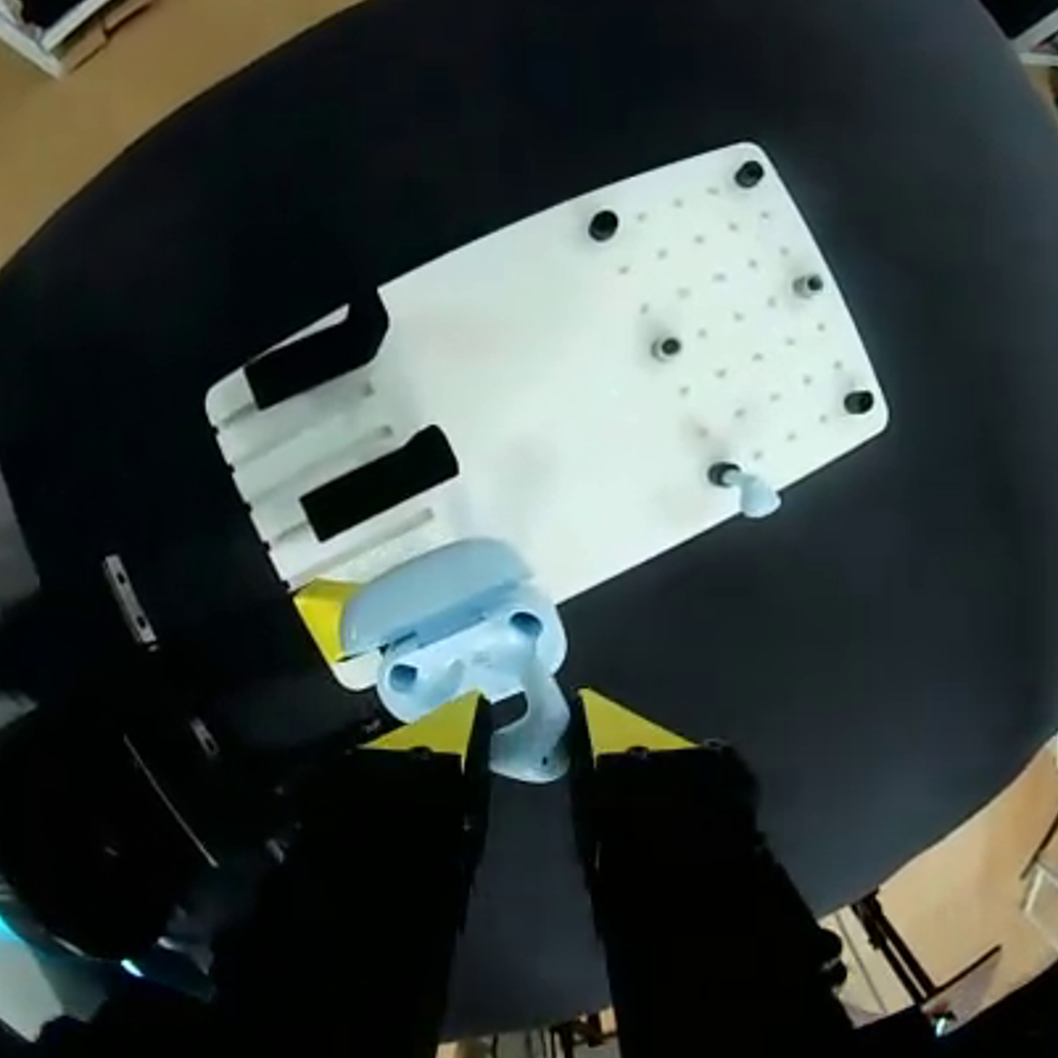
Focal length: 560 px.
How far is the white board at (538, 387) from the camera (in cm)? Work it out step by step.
Actual size ≈ 16.1 cm
Endpoints: (468, 243), (627, 570)
Size in pixels = √((627 − 468)² + (570 − 243)²) = 364 px
Depth = focal length × actual size ÷ size in pixels = 560 × 16.1 ÷ 364 = 24.8 cm
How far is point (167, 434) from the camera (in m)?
0.229
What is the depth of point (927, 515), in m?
0.261
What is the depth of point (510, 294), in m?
0.229
